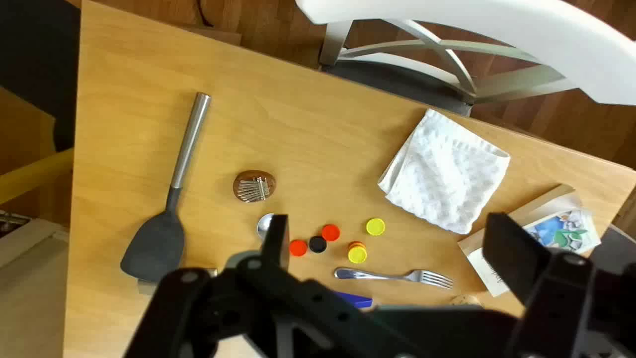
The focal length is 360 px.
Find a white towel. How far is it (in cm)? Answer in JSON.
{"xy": [447, 172], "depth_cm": 56.4}
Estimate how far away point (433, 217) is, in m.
0.596
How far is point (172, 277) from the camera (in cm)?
10.6
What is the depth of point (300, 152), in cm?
58.9
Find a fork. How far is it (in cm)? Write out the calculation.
Position in the image: (415, 276)
Opposite edges: (335, 269), (452, 281)
Apparent size = sqrt((452 - 335)^2 + (281 - 269)^2) = 118 px
Real size ≈ 21.3 cm
Depth = focal length * real size / apparent size = 360 * 21.3 / 118 = 65.0 cm
